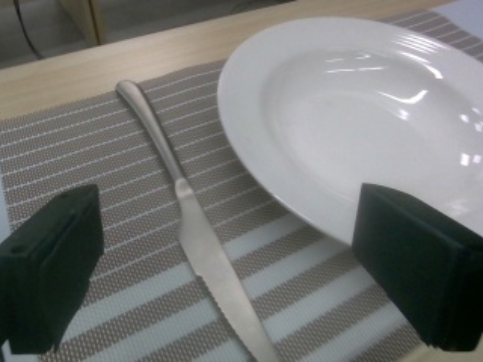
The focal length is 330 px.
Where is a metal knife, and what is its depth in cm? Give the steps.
Location: (199, 242)
Opposite edges: (180, 230), (206, 217)
Size in the image = sqrt((206 - 180)^2 + (230 - 217)^2) = 29 px
Actual size ≈ 1.7 cm
Depth = focal length * actual size / size in the image = 330 * 1.7 / 29 = 19.3 cm
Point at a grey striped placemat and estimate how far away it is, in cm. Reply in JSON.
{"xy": [148, 319], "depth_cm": 16.2}
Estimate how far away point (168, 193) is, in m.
0.204
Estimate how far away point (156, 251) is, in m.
0.182
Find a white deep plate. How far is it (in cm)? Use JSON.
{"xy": [356, 103], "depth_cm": 25.0}
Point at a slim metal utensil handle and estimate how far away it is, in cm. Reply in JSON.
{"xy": [129, 88], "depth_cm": 24.8}
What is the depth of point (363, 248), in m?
0.094
